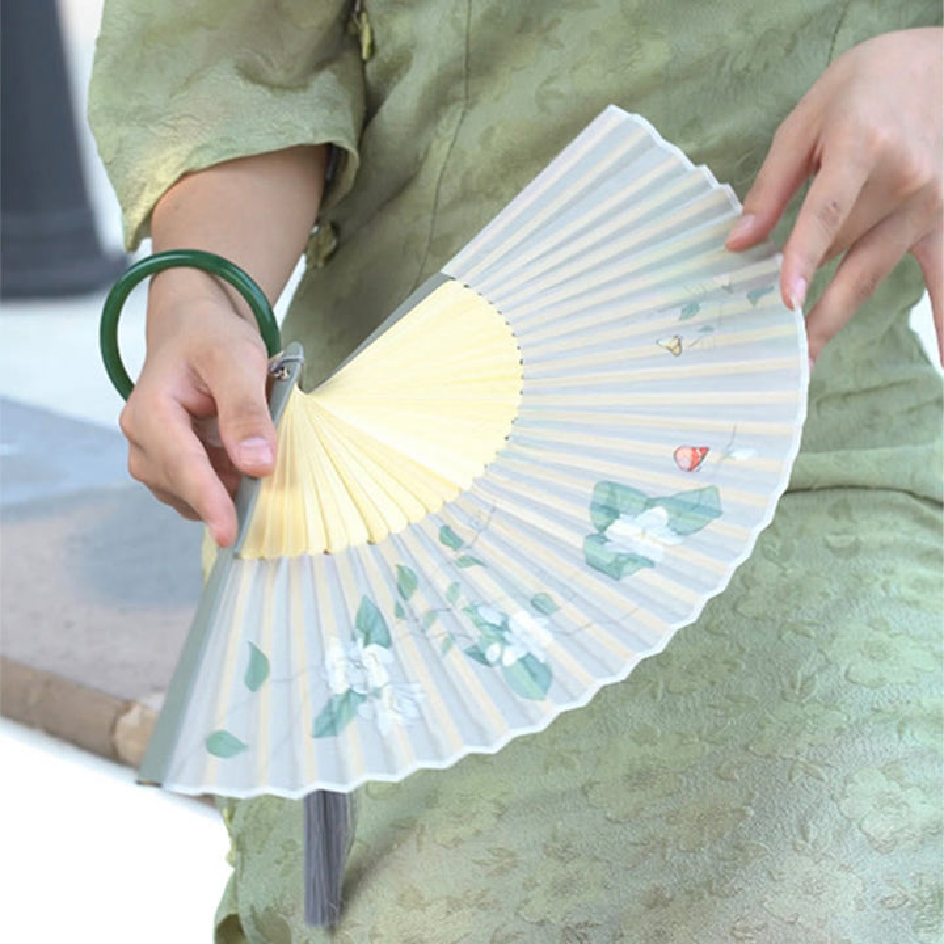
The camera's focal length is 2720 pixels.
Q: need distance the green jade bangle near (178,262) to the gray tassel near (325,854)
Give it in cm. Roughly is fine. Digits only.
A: 29
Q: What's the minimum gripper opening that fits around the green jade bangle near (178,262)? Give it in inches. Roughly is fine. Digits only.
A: 3
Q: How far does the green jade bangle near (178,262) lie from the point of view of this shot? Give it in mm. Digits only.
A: 1303
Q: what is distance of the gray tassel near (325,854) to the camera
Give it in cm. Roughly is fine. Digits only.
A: 123
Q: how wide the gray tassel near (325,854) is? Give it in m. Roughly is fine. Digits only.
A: 0.02
